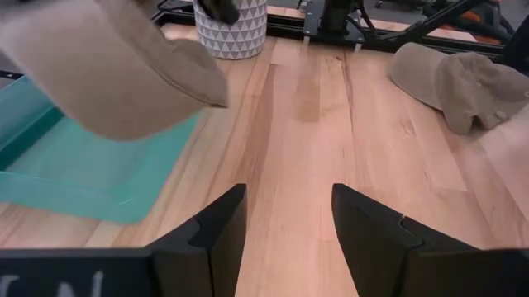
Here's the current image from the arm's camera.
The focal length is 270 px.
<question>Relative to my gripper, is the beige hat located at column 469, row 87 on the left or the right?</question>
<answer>right</answer>
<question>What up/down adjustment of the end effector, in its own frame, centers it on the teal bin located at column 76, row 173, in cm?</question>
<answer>The gripper should go 6.4 centimetres down.</answer>
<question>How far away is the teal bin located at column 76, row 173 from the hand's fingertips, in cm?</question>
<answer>About 27.6 centimetres straight-line.</answer>
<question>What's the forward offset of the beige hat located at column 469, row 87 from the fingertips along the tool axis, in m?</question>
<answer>Still 0.306 metres.</answer>
